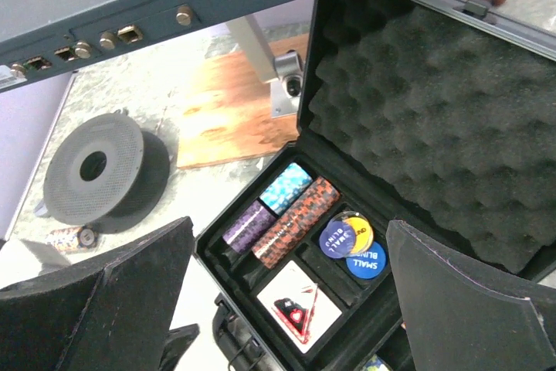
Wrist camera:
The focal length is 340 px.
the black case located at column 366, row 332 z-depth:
39.1 cm.
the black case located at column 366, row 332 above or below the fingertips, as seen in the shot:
Below.
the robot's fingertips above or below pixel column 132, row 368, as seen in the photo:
Above.
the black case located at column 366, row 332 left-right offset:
Right 8.2 cm.
